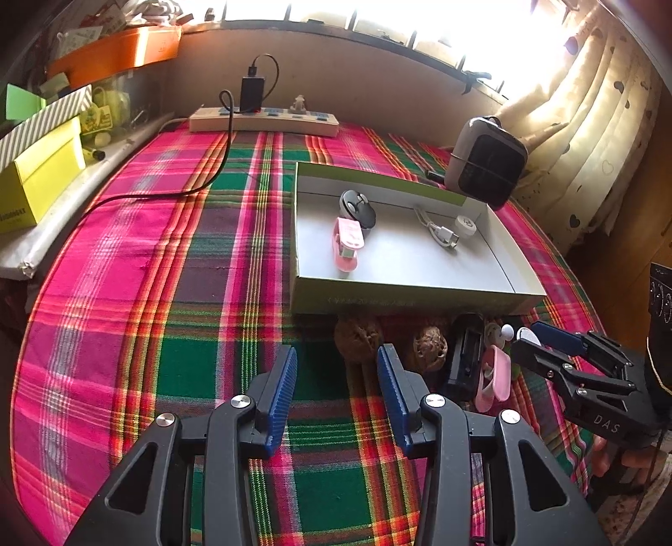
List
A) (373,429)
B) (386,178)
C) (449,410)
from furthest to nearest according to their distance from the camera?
1. (386,178)
2. (373,429)
3. (449,410)

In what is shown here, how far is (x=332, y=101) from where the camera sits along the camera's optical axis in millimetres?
464

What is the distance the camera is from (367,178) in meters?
0.245

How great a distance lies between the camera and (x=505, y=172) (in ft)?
0.972

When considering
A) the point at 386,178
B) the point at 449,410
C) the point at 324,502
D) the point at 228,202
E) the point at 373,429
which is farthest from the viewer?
the point at 386,178

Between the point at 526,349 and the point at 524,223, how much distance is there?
39.1 cm

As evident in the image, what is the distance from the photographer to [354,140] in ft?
1.335

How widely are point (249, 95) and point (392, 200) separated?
0.983 ft

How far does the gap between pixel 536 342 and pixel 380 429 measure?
0.475ft

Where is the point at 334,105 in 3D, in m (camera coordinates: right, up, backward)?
(-0.004, 0.398, -0.473)

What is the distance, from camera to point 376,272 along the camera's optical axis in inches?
7.98

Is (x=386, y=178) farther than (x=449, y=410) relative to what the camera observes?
Yes

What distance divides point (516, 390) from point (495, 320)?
0.226 feet

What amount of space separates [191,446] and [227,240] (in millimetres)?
162

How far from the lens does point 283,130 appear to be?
0.364 m

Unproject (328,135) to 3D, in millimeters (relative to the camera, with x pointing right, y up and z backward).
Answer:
(-13, 254, -386)

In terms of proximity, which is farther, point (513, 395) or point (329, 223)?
point (329, 223)

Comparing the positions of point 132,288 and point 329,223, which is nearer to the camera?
point 132,288

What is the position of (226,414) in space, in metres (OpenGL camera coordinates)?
(-0.034, -0.040, -0.069)

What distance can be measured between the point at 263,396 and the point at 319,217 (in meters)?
0.179

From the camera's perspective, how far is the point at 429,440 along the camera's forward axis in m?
0.064

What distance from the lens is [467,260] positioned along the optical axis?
0.248 metres

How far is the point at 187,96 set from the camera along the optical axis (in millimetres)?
384
